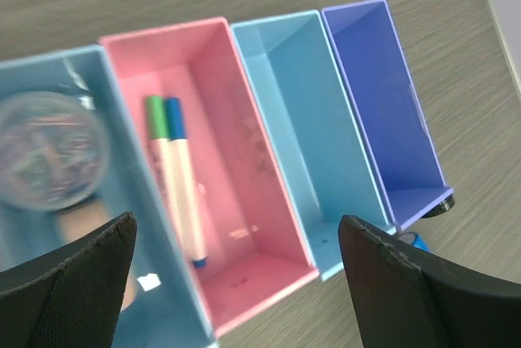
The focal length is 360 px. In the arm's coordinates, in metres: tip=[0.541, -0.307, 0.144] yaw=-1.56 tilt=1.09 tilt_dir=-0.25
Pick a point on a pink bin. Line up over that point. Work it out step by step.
Pink bin: pixel (187, 61)
Where the gripper would land: (174, 224)
Error right in the picture ≈ 0.005 m
Error up in the picture ≈ 0.119 m
Picture right, in the arm's axes = (cos(yaw), sin(yaw)) = (cos(-1.56), sin(-1.56)) = (0.011, -1.000)
Picture up, in the arm's axes = (-sin(yaw), cos(yaw)) = (1.000, 0.011)
Move = error right × picture right + error up × picture up = 0.005 × (0.011, -1.000) + 0.119 × (1.000, 0.011) = (0.119, -0.004) m
Target = tip + move = (0.541, -0.307) + (0.119, -0.004) = (0.660, -0.311) m
Length of the move = √(0.119² + (-0.004)²) = 0.119 m
Lined up before moving (within 0.02 m)? 0.119 ≥ 0.02, so no
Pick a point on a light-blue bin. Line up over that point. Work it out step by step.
Light-blue bin: pixel (285, 49)
Where the gripper would land: (174, 224)
Error right in the picture ≈ 0.078 m
Error up in the picture ≈ 0.137 m
Picture right, in the arm's axes = (cos(yaw), sin(yaw)) = (cos(-1.56), sin(-1.56)) = (0.011, -1.000)
Picture up, in the arm's axes = (-sin(yaw), cos(yaw)) = (1.000, 0.011)
Move = error right × picture right + error up × picture up = 0.078 × (0.011, -1.000) + 0.137 × (1.000, 0.011) = (0.138, -0.076) m
Target = tip + move = (0.541, -0.307) + (0.138, -0.076) = (0.679, -0.383) m
Length of the move = √(0.138² + (-0.076)²) = 0.158 m
Lined up before moving (within 0.02 m)? 0.158 ≥ 0.02, so no
